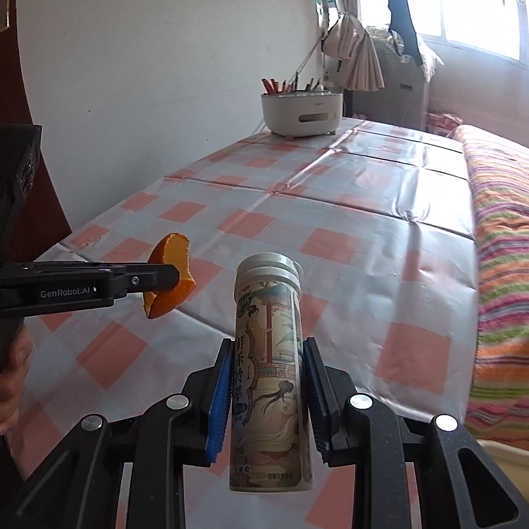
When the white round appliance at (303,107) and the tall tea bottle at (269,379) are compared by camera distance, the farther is the white round appliance.
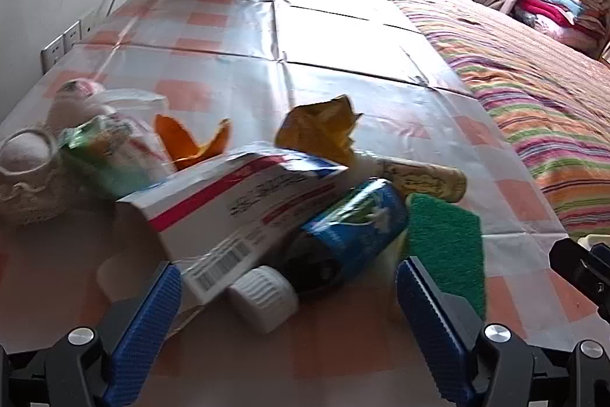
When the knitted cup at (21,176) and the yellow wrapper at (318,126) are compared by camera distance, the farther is the yellow wrapper.
